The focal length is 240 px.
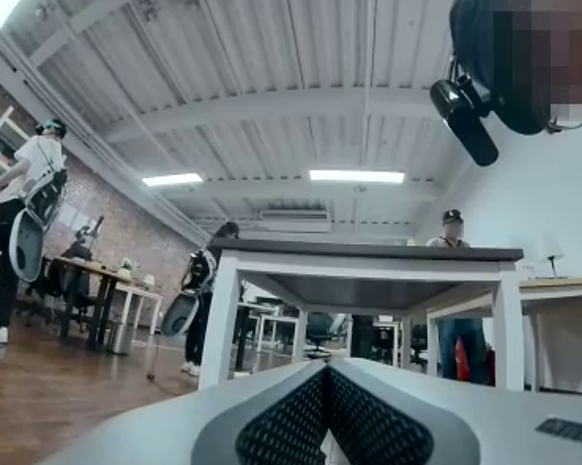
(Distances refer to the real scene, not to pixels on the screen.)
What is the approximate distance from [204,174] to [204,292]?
8.968ft

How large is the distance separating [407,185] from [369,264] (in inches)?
143.25

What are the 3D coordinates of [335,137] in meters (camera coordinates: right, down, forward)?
(0.572, -1.286, 3.066)

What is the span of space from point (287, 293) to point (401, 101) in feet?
7.18

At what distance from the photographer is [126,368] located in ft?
5.36

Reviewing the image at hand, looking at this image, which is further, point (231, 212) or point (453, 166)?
point (231, 212)

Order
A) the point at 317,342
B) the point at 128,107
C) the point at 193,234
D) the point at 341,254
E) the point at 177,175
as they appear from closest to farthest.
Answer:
the point at 341,254 → the point at 128,107 → the point at 177,175 → the point at 317,342 → the point at 193,234

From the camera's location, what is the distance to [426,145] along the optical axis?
2833mm

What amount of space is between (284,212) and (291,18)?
3.42 metres

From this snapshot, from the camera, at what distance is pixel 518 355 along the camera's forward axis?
35.1cm

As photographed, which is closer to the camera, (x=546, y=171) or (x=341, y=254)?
(x=341, y=254)

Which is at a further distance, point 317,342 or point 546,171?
point 317,342

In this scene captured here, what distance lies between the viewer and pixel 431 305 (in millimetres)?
1079

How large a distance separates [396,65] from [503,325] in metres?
2.54

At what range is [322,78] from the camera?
7.472ft

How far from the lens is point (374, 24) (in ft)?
5.45

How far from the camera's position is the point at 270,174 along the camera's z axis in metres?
4.02

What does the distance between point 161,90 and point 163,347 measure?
11.048ft

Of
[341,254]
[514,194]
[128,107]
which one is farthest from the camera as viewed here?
[128,107]

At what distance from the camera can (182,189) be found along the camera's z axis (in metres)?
4.48

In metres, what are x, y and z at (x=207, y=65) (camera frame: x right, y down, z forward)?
(-0.954, -1.804, 2.287)

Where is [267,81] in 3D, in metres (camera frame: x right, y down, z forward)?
(-0.300, -1.672, 2.423)

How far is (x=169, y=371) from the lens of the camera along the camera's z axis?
1873 mm
